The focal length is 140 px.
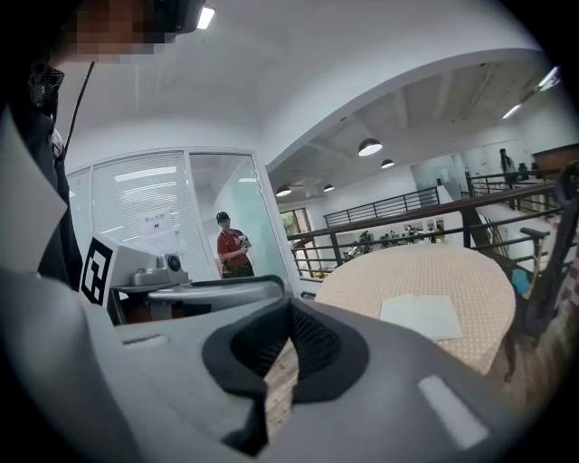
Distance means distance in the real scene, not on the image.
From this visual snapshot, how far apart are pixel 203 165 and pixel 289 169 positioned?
4.575 meters

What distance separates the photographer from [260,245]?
191.7 centimetres

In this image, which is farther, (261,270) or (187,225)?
(261,270)

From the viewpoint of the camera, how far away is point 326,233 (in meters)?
1.708

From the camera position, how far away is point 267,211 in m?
2.039

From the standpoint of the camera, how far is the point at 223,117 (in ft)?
5.371

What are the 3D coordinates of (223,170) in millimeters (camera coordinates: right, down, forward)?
(-908, -804, 1632)

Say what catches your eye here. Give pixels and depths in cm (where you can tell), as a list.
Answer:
- beige dotted cloth (452, 270)
- notebook (432, 316)
- red shirt (232, 247): 161.7 cm
- chair (549, 282)

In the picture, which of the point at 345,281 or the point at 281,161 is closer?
the point at 345,281

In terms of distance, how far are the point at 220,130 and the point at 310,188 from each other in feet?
13.739

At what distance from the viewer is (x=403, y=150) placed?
446.4cm

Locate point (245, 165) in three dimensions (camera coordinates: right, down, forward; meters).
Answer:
(-0.677, -0.982, 1.876)

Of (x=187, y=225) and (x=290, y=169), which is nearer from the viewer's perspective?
(x=187, y=225)

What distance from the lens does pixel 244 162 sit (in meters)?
1.863

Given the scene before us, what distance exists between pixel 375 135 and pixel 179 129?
6253 millimetres

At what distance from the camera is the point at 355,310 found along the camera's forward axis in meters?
0.514

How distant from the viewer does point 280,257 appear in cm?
212.3

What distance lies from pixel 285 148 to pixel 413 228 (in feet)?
27.208
